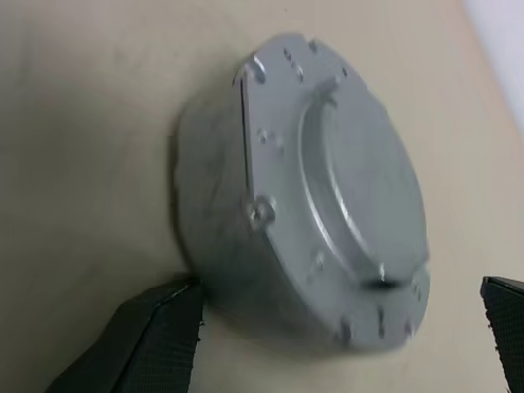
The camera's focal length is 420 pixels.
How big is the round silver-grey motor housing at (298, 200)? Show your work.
Actual span ≈ 7.5 cm
Edge pixels: (282, 35), (313, 339)
Span in the image = sqrt((313 - 282)^2 + (339 - 35)^2) = 306 px
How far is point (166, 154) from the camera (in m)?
0.103
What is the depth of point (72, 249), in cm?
8.0
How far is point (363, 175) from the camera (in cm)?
11.0
